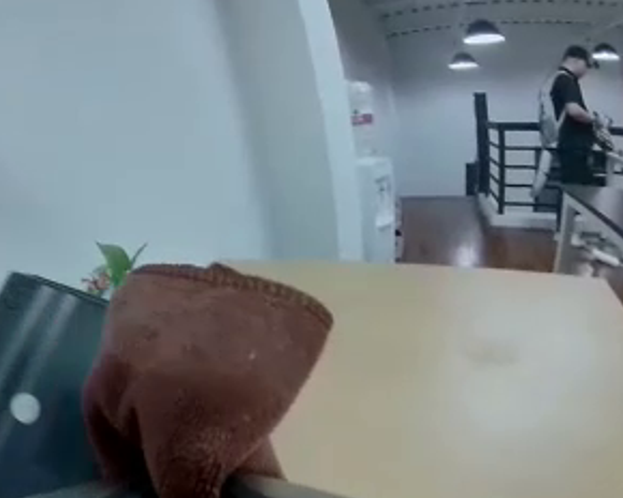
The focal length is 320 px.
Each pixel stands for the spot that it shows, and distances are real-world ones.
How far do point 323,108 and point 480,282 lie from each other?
862 millimetres

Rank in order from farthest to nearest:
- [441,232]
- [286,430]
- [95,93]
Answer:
[441,232]
[95,93]
[286,430]

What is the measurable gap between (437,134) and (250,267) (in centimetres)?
507.8

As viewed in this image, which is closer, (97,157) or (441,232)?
(97,157)

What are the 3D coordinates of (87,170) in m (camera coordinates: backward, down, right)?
(-0.566, -0.185, -0.452)

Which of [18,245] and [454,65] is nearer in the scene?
[18,245]

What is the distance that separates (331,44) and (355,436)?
159.1 cm

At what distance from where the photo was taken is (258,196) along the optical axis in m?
1.27

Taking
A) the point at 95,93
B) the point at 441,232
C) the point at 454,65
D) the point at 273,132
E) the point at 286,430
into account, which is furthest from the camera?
the point at 454,65

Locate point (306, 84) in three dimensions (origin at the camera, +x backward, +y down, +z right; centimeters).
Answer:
(-119.6, -60.8, 0.6)

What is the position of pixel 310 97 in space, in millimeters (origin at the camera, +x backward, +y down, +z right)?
(-1212, -563, 18)

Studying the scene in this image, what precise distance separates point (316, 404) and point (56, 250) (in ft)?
1.79

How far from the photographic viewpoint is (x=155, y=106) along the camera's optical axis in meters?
0.76

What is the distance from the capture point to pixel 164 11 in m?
0.80

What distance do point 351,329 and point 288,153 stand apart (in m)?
0.91

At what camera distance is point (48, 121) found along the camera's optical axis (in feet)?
1.58

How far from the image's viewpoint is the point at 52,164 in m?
0.49

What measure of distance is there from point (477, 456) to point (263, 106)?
1262 mm

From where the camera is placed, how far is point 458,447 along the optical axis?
0.33 metres

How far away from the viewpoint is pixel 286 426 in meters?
0.37

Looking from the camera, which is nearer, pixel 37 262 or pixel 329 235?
pixel 37 262

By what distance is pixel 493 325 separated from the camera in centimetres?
54.7

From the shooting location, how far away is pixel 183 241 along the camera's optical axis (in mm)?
852
